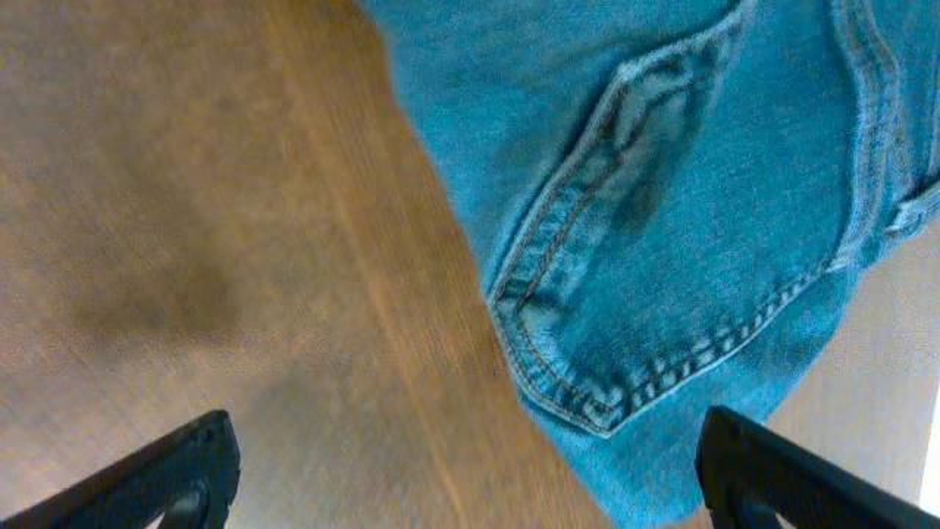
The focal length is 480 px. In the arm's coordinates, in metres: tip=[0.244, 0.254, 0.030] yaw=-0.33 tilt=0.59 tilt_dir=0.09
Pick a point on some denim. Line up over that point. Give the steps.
Denim: at (683, 146)
Going straight down, the gripper lands at: (383, 354)
Offset right in the image ≈ 0.076 m
Offset up in the image ≈ 0.058 m
Image right, in the arm's axes = (cos(yaw), sin(yaw)) = (cos(-0.33), sin(-0.33)) = (0.946, -0.324)
Image up, in the arm's axes = (-sin(yaw), cos(yaw)) = (0.324, 0.946)
Move = offset right × image right + offset up × image up = 0.076 × (0.946, -0.324) + 0.058 × (0.324, 0.946) = (0.091, 0.030) m
Goal = tip + move = (0.244, 0.254) + (0.091, 0.030) = (0.335, 0.284) m
Distance to move = √(0.091² + 0.030²) = 0.096 m
Lined up already (within 0.02 m)? 0.096 ≥ 0.02, so no
